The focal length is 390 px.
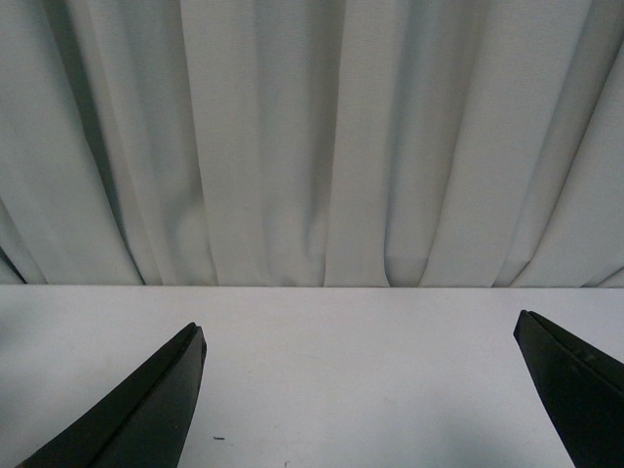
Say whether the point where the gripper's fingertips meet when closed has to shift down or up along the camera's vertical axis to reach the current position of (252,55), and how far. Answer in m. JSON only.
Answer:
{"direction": "up", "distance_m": 0.182}

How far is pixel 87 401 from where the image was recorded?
38.5cm

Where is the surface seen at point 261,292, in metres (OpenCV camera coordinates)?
(-0.068, 0.072, 0.522)

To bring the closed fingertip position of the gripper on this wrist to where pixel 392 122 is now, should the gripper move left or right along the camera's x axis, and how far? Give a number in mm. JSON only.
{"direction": "right", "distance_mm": 67}

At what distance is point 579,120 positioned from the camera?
1.238ft

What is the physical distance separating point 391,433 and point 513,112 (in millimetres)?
314

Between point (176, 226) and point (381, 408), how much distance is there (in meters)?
0.308

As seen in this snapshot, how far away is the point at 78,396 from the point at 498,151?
486 mm

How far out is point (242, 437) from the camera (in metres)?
0.349

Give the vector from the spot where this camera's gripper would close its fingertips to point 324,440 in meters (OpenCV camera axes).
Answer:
(0.003, 0.158, 0.245)

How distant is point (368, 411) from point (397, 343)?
9.7 cm

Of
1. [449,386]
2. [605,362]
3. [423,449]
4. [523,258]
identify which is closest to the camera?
[605,362]

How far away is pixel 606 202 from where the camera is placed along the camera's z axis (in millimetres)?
411

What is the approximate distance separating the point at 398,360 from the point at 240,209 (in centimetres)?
24.0

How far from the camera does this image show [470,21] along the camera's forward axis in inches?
13.53

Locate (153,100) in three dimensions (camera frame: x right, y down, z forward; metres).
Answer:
(-0.155, -0.134, 0.376)

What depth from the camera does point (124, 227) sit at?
1.597 feet

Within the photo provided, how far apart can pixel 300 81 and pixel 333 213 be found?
0.465 ft

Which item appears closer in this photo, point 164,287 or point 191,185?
point 191,185

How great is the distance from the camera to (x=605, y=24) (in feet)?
1.075

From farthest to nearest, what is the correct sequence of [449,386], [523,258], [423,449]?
[523,258] → [449,386] → [423,449]

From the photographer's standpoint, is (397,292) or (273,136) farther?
(397,292)

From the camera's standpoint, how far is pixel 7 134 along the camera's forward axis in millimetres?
393

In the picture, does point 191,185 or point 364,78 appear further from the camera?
point 191,185

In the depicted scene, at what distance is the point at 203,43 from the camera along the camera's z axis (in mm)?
334

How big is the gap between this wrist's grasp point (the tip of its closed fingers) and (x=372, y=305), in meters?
0.407

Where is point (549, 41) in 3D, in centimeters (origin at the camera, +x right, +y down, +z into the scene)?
(19.7, -16.4, 31.9)
